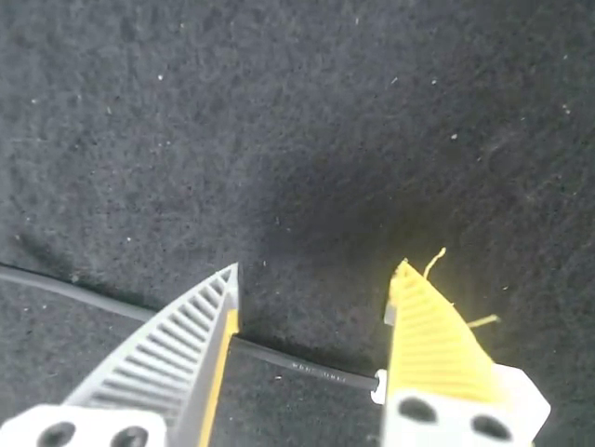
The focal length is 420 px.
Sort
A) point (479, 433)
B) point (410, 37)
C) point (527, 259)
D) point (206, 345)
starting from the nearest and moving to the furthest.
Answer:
point (479, 433), point (206, 345), point (410, 37), point (527, 259)

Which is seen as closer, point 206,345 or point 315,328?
point 206,345

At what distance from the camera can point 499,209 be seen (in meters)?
0.13

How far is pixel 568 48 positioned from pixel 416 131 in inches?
1.83

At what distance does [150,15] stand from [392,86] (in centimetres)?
6.7

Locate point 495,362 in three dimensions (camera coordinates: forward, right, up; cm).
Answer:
(15.5, 7.6, -5.3)

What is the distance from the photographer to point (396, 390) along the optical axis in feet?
0.26

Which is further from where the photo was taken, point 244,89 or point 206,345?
point 244,89

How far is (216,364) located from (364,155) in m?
0.07

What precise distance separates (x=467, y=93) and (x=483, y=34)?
0.050ft

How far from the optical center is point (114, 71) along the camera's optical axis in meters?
0.11

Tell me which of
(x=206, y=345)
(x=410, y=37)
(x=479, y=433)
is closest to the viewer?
(x=479, y=433)

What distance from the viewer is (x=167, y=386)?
0.268 ft

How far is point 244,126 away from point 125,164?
3.6 centimetres

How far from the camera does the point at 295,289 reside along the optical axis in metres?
0.14

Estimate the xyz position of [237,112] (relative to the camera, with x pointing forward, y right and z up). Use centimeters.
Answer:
(11.8, -1.4, 2.9)

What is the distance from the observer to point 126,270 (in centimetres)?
13.4

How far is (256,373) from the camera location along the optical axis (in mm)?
152

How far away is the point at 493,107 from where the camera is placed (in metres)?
0.12

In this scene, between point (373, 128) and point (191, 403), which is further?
point (373, 128)

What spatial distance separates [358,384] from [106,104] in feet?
0.41

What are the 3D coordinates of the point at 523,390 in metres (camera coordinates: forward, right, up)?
(0.160, 0.090, -0.065)

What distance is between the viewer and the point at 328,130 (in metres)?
0.12
